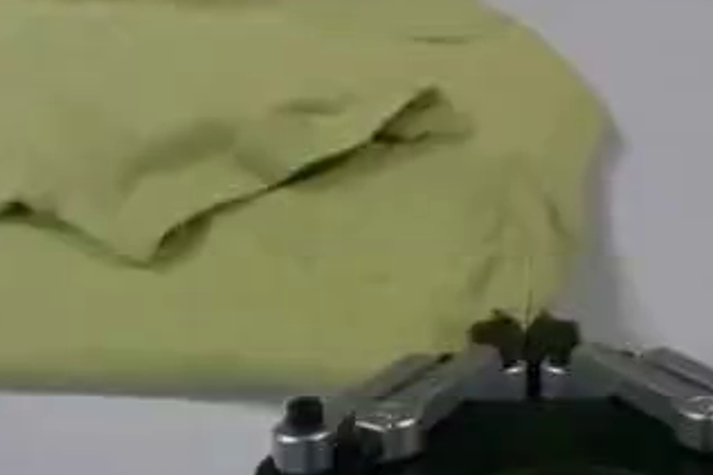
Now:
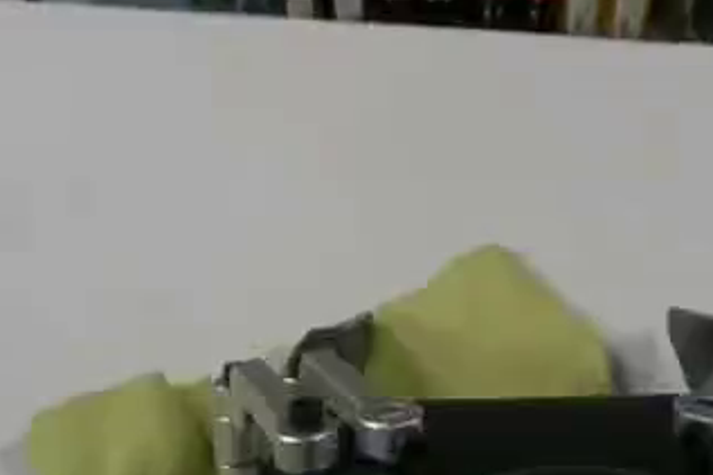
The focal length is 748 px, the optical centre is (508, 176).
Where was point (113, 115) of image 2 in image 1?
out of view
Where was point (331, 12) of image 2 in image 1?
out of view
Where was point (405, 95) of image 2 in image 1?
out of view
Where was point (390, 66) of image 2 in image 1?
out of view
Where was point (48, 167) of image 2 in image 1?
out of view
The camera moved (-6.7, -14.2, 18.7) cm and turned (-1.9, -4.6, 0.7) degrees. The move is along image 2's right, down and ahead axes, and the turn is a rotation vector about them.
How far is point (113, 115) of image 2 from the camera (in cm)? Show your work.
In image 1: out of view, so can't triangulate
Depth ≈ 31.2 cm
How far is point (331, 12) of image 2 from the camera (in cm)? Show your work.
In image 1: out of view, so can't triangulate
Depth ≈ 118.4 cm
